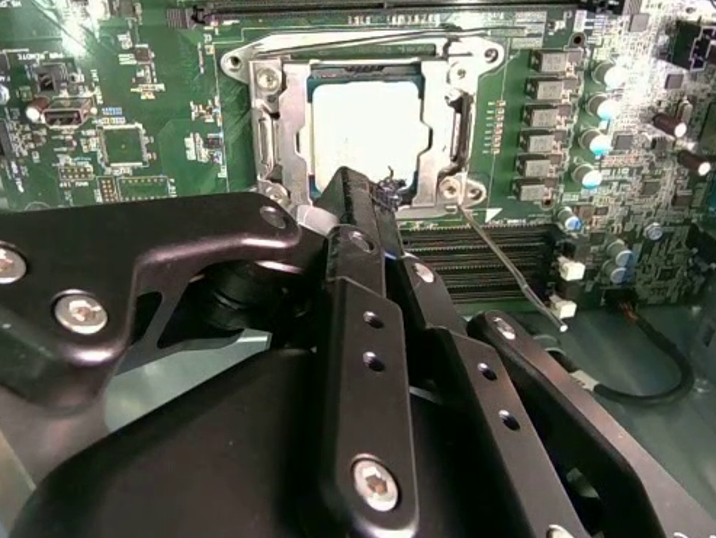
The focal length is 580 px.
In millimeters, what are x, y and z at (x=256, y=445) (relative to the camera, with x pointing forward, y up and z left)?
(71, -22, 13)

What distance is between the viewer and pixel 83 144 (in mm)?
211

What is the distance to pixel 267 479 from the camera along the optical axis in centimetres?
6.7

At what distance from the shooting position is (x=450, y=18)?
200 millimetres

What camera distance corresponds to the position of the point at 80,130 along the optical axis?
8.16 inches

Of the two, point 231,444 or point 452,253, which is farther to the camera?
point 452,253

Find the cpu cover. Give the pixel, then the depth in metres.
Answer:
[449,125], 0.217 metres

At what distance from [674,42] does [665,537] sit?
0.643 feet

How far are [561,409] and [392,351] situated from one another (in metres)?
0.034

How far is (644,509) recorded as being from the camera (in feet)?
0.281

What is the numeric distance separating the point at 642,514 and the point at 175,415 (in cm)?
6.6

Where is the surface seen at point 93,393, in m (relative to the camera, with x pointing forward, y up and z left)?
(0.068, -0.015, 0.032)

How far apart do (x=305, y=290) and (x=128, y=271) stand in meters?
0.043

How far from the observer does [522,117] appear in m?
0.224

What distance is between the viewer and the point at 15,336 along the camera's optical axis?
0.204ft

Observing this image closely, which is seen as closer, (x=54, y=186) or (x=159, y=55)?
(x=159, y=55)

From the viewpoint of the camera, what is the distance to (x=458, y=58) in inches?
8.09

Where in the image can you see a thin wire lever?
(504, 262)

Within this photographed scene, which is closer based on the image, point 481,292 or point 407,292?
point 407,292
